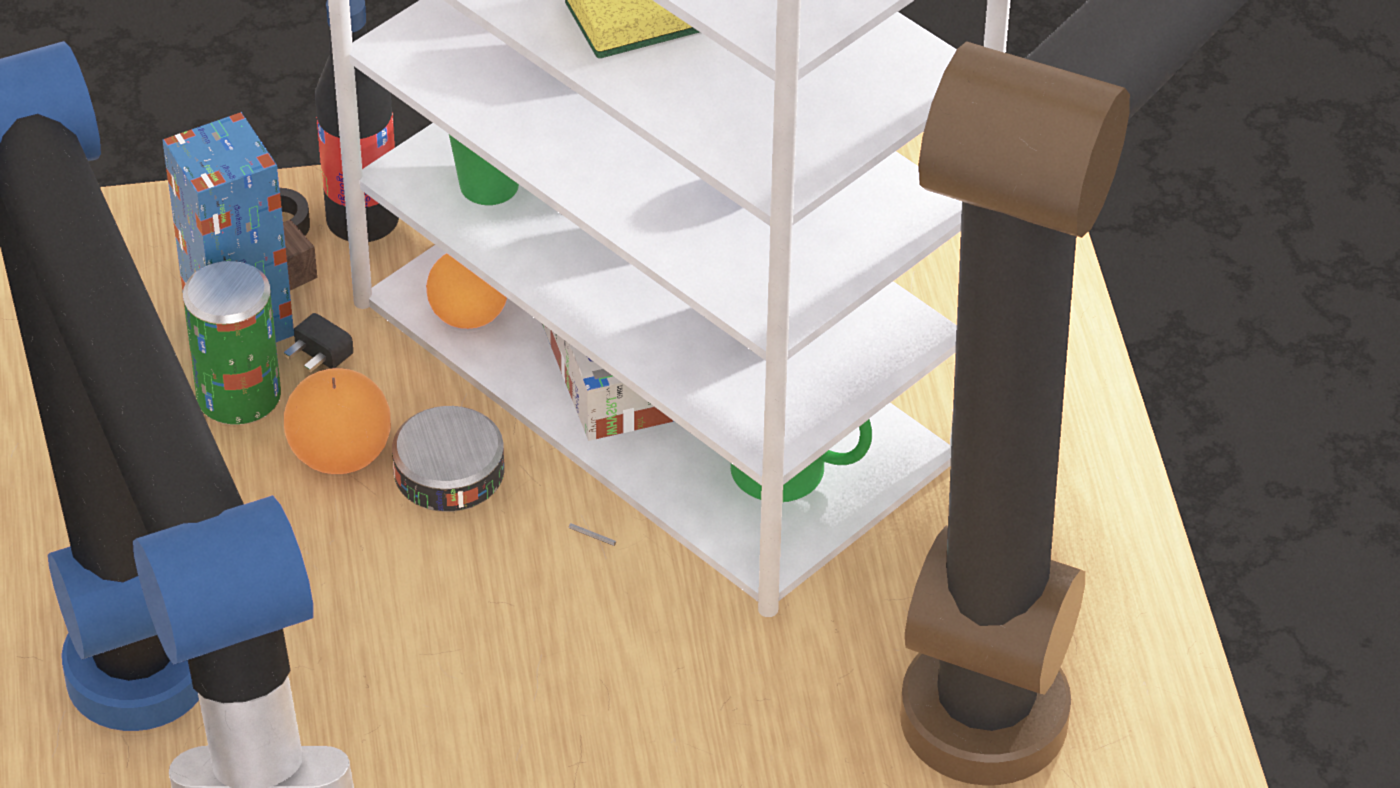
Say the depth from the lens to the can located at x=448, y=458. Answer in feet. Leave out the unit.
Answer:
9.4
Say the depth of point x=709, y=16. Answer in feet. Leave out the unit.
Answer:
8.0
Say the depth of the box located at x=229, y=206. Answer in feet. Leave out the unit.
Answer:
9.4
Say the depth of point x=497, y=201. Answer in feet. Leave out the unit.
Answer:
9.5
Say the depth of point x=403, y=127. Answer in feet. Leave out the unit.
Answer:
14.6
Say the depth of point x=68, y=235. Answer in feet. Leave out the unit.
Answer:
7.8
